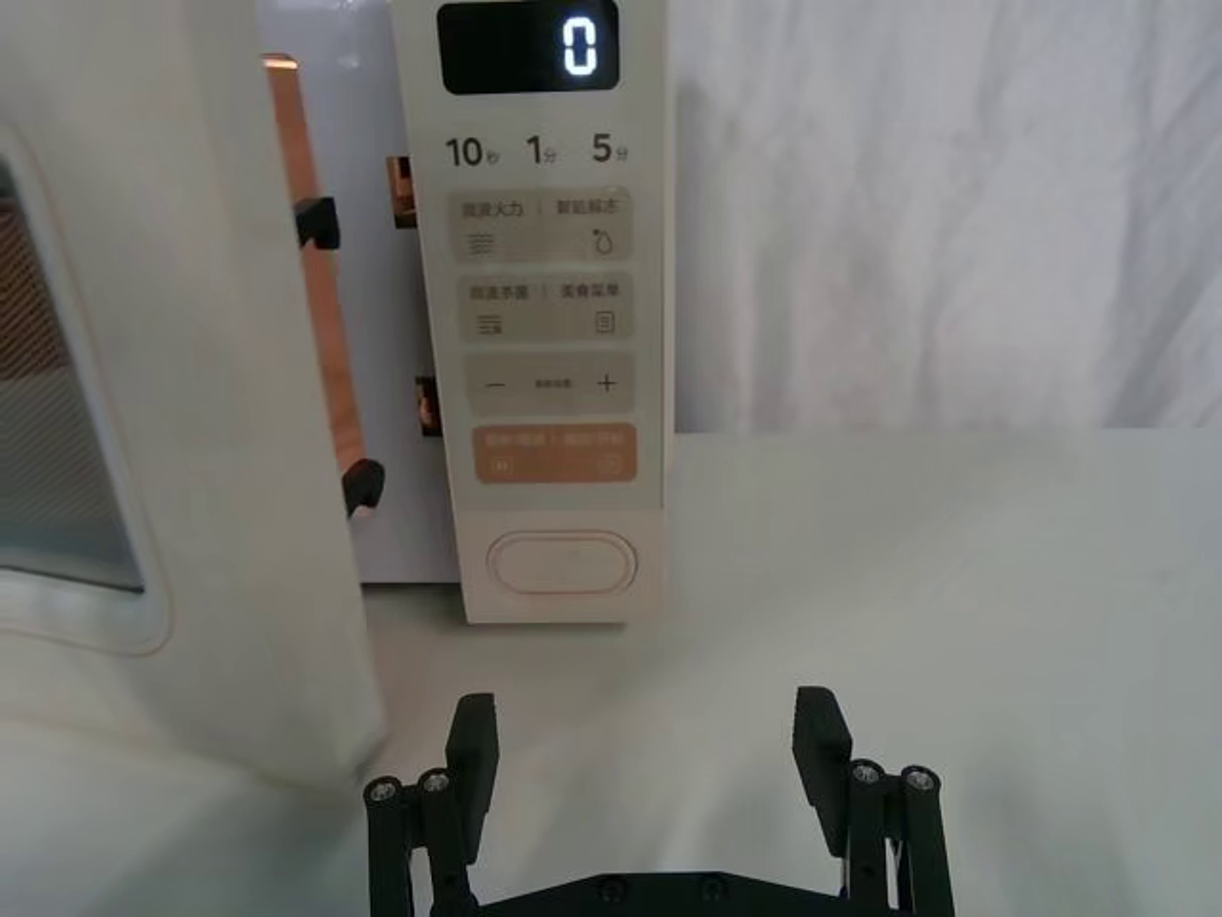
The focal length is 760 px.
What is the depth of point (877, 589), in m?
0.348
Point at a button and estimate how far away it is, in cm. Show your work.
Location: (562, 564)
Endpoints: (487, 563), (636, 563)
Size in pixels = 636 - 487 = 149 px
Actual size ≈ 5.8 cm
Depth = focal length * actual size / size in pixels = 760 * 5.8 / 149 = 29.6 cm
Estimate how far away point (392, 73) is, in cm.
22.5
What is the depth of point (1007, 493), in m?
0.434
